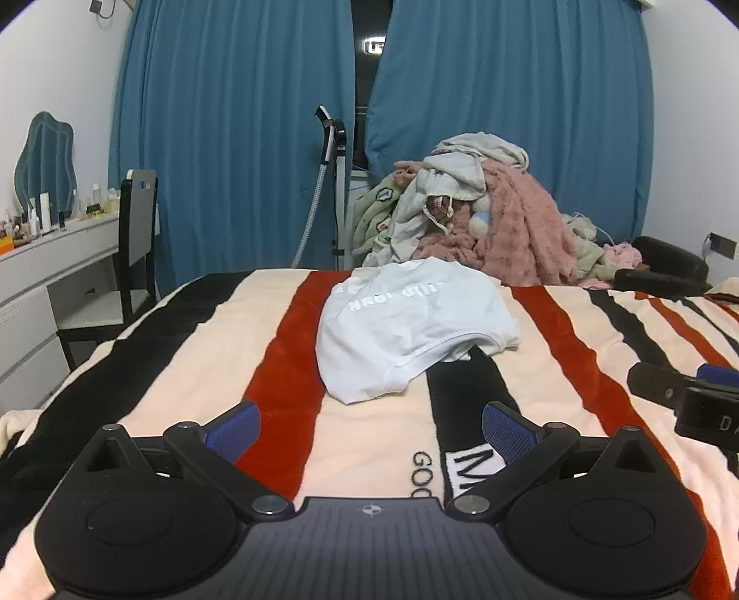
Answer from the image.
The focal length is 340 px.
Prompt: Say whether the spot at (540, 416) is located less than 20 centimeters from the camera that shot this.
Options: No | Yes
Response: No

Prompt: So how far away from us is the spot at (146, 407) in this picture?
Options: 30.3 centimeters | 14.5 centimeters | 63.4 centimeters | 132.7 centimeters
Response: 30.3 centimeters

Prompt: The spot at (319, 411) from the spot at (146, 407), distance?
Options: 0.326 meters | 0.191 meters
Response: 0.191 meters

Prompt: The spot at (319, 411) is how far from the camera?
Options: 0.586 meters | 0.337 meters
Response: 0.337 meters

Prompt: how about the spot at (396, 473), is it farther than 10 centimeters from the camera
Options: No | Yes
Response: Yes

